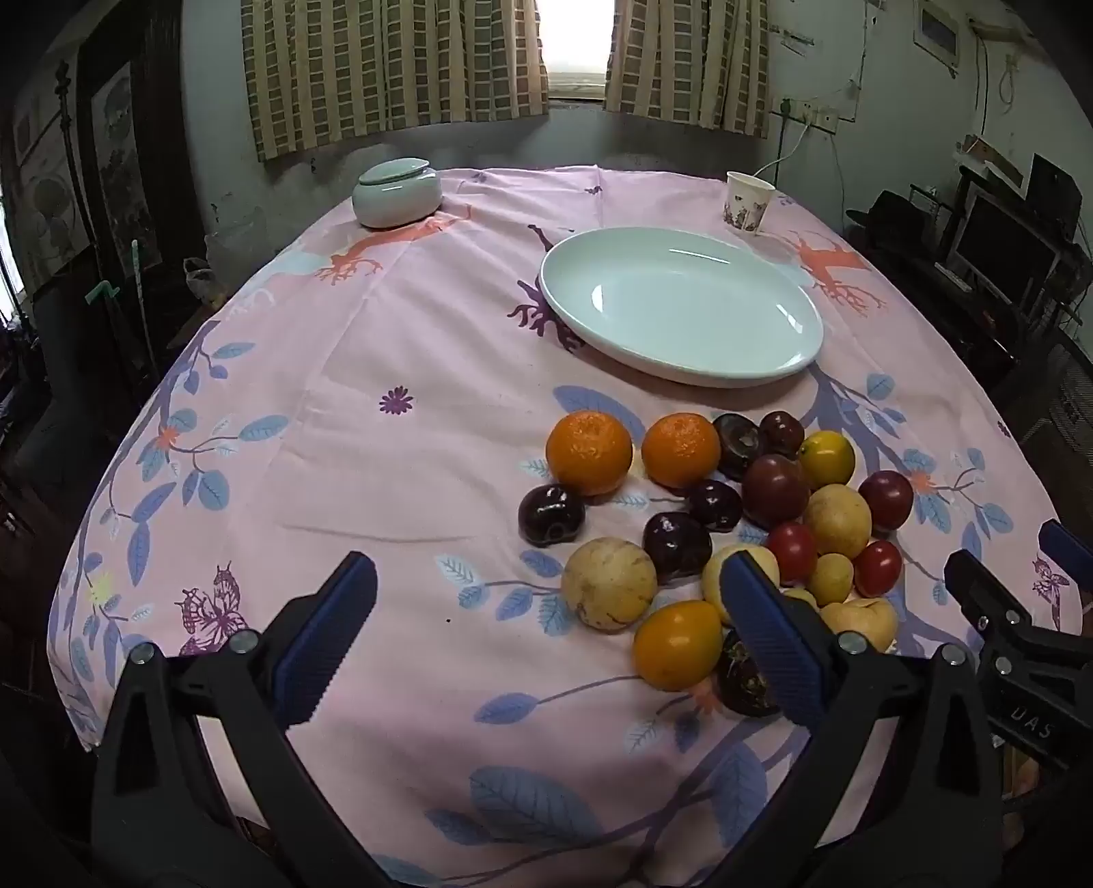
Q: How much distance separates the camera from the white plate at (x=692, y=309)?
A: 35.4 cm, roughly.
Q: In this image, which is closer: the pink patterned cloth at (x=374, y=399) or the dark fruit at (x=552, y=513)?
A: The dark fruit is closest.
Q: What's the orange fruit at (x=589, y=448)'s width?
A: About 4.5 cm across.
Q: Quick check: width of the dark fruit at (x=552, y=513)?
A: I'd put it at 3.4 cm.
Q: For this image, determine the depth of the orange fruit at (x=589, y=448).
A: Roughly 21.1 cm.
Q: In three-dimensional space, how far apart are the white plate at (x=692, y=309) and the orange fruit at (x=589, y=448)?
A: Somewhere around 21.7 cm.
